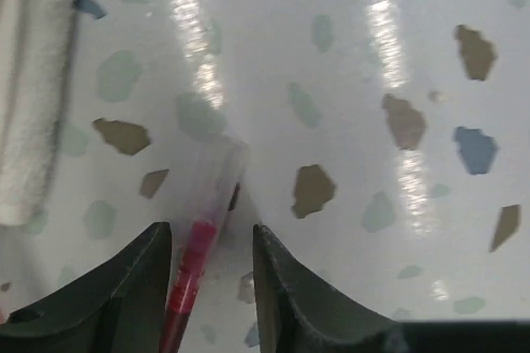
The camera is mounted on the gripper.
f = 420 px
Prompt: If the gripper kept going straight, would its path pass the pink pen at (221, 164) more than 4 cm away?
(A) Yes (B) No
Response: (B) No

Prompt: Moving 3.1 cm along the pointing direction, do the gripper's fingertips overshoot the pink pen at (221, 164)?
(A) Yes (B) No
Response: (A) Yes

